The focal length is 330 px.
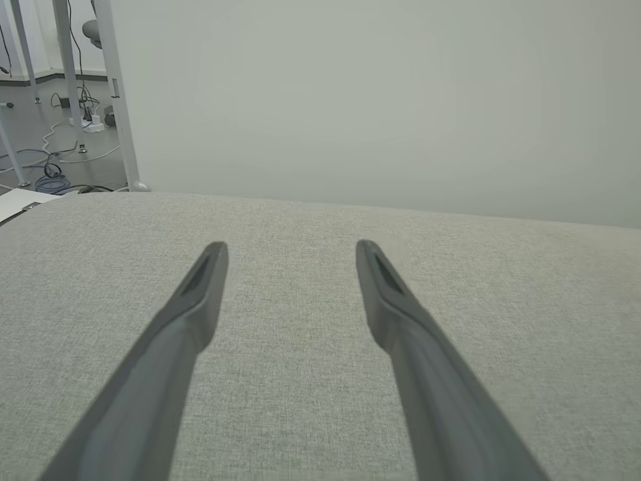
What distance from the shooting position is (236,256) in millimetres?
315

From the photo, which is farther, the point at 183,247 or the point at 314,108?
the point at 314,108

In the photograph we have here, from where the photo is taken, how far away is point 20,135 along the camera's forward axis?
1.434 meters

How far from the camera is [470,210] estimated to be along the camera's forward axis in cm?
73.3

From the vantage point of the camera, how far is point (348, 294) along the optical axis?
0.294 meters

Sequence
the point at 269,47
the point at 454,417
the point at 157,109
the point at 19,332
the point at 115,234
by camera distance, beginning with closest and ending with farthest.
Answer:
the point at 454,417 < the point at 19,332 < the point at 115,234 < the point at 269,47 < the point at 157,109

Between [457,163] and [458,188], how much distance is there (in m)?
0.058

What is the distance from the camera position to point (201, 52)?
525 millimetres

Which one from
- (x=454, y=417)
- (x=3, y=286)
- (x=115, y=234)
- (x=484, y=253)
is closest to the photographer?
(x=454, y=417)

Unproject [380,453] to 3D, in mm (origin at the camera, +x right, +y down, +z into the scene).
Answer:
(34, 124, 196)

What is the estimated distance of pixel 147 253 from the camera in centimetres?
30.4

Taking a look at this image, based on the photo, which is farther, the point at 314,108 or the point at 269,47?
the point at 314,108

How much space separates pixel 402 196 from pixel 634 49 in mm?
434

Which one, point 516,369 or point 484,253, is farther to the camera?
point 484,253

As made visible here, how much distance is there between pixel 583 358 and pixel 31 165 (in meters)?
1.699

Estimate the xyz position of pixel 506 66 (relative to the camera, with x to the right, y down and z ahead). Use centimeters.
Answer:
(30.8, -29.0, 56.4)

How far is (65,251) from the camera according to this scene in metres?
0.295

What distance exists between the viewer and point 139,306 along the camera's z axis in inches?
9.86

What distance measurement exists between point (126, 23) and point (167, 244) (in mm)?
441

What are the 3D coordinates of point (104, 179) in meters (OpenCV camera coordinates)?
(-0.849, -0.241, 1.173)

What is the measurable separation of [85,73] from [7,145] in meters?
1.604

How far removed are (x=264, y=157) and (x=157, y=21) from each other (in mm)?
296

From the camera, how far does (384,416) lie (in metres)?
0.213
